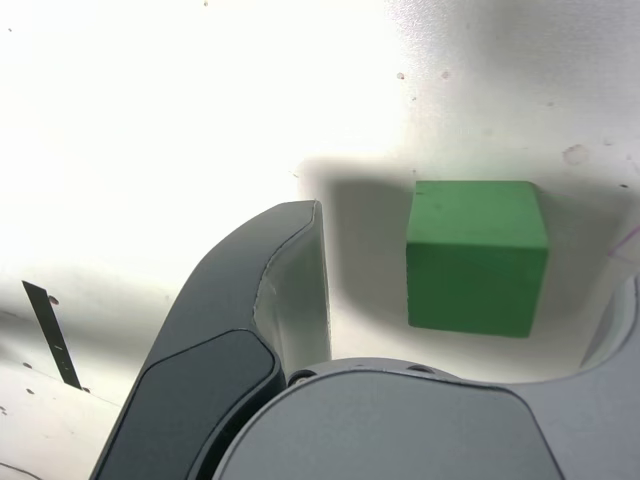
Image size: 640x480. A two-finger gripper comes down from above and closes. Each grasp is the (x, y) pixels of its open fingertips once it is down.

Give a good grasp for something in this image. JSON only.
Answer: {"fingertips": [[386, 234], [562, 244]]}

